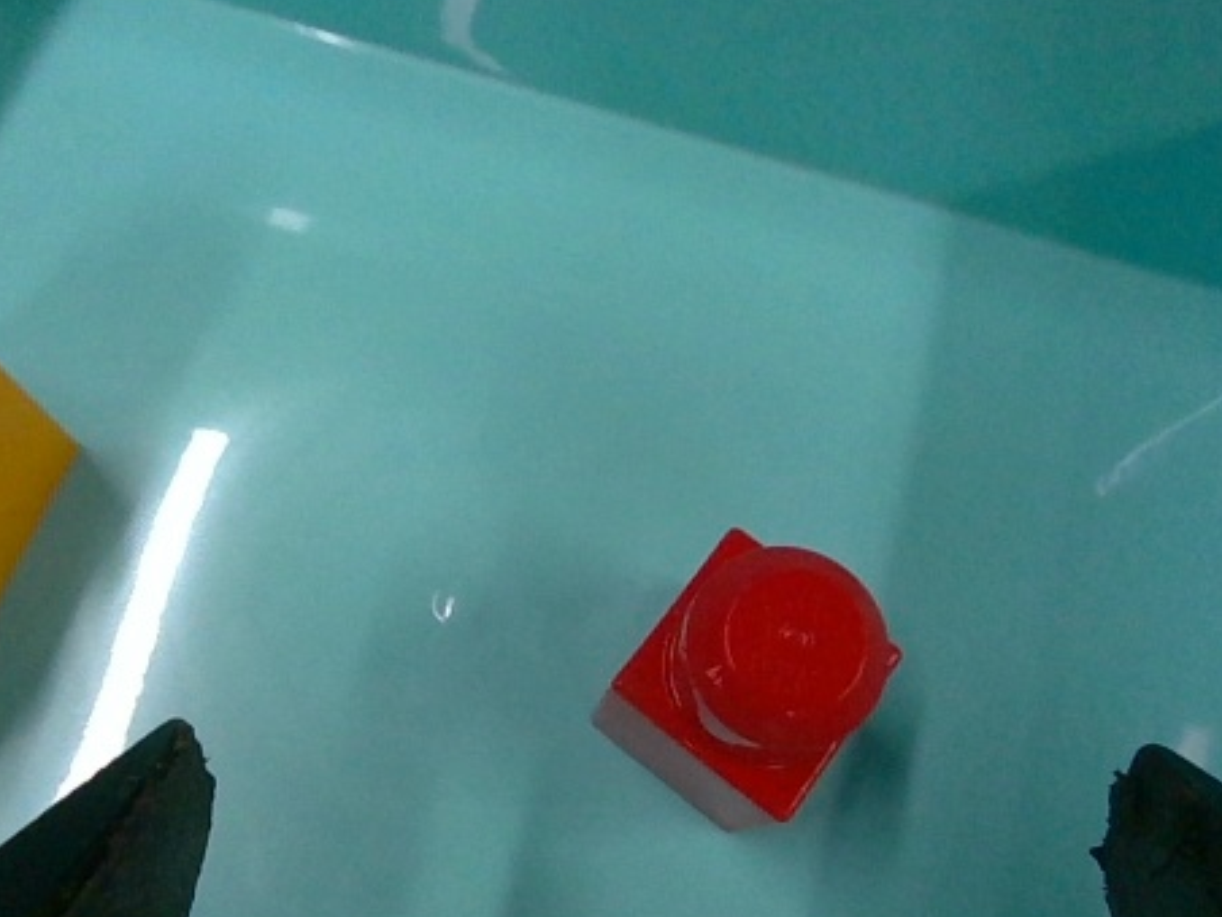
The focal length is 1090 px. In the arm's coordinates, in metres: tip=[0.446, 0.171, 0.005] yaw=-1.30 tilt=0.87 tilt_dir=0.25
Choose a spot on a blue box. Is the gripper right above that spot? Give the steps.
Blue box: pixel (617, 33)
Spot straight below the gripper: (597, 851)
Error right in the image ≈ 0.002 m
Error up in the image ≈ 0.138 m
Image right, in the arm's axes = (cos(yaw), sin(yaw)) = (cos(-1.30), sin(-1.30)) = (0.267, -0.964)
Image up, in the arm's axes = (-sin(yaw), cos(yaw)) = (0.964, 0.267)
Move = error right × image right + error up × image up = 0.002 × (0.267, -0.964) + 0.138 × (0.964, 0.267) = (0.134, 0.035) m
New position = tip + move = (0.446, 0.171) + (0.134, 0.035) = (0.580, 0.206) m
Length of the move = √(0.134² + 0.035²) = 0.138 m
Lined up (within 0.02 m)? 0.138 ≥ 0.02, so no
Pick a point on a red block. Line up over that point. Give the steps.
Red block: pixel (752, 672)
Spot straight below the gripper: (597, 851)
Error right in the image ≈ 0.015 m
Error up in the image ≈ 0.017 m
Image right, in the arm's axes = (cos(yaw), sin(yaw)) = (cos(-1.30), sin(-1.30)) = (0.267, -0.964)
Image up, in the arm's axes = (-sin(yaw), cos(yaw)) = (0.964, 0.267)
Move = error right × image right + error up × image up = 0.015 × (0.267, -0.964) + 0.017 × (0.964, 0.267) = (0.020, -0.010) m
New position = tip + move = (0.446, 0.171) + (0.020, -0.010) = (0.466, 0.161) m
Length of the move = √(0.020² + (-0.010)²) = 0.022 m
Already lined up (within 0.02 m)? 0.022 ≥ 0.02, so no
